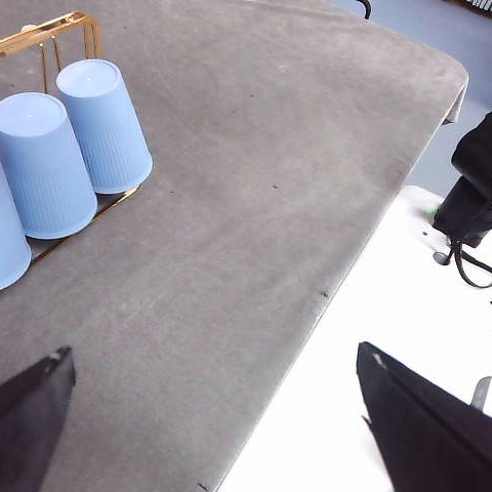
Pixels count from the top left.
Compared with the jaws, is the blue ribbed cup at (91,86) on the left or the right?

Easy: left.

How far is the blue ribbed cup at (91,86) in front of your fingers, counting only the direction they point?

32.0 centimeters ahead.

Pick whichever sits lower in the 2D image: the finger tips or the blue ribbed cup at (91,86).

In the 2D image, the finger tips appear lower than the blue ribbed cup at (91,86).

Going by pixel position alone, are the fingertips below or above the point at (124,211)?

The fingertips appear below the point at (124,211) in the shot.

